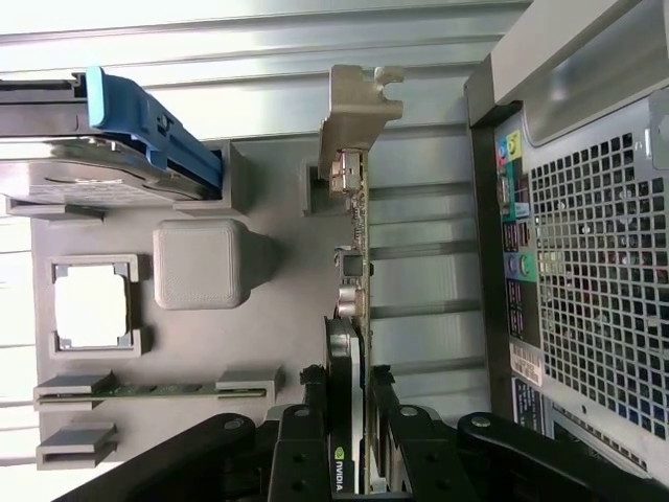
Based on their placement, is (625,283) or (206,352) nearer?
(625,283)

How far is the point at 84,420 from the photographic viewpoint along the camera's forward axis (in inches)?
10.60

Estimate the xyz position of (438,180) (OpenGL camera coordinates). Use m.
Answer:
(0.071, 0.051, -0.279)

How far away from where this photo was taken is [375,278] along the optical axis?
0.921 feet

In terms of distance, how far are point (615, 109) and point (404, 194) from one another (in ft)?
0.458

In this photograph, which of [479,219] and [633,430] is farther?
[479,219]

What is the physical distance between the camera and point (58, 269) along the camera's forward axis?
0.255m

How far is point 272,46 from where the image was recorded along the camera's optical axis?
27.7 cm

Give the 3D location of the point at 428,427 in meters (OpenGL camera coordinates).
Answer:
(0.023, -0.041, -0.099)

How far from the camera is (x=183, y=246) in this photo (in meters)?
0.129

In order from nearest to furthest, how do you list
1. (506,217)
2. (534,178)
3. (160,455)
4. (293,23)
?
(160,455) → (534,178) → (506,217) → (293,23)

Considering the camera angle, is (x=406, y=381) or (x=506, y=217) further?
(x=406, y=381)

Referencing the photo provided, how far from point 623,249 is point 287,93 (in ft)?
0.707

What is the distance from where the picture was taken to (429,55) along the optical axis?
27.8cm

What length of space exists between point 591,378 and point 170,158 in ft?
0.673

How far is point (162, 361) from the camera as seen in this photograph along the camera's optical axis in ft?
0.886

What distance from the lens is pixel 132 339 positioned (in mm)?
257

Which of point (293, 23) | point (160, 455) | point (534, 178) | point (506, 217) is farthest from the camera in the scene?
point (293, 23)

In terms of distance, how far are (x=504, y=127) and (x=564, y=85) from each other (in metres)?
0.052

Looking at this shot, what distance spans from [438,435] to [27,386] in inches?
11.93

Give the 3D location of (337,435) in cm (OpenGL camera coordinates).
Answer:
(0.1, -6.1, -13.9)

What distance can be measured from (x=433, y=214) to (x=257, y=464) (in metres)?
0.216

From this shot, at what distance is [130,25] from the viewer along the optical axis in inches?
10.89
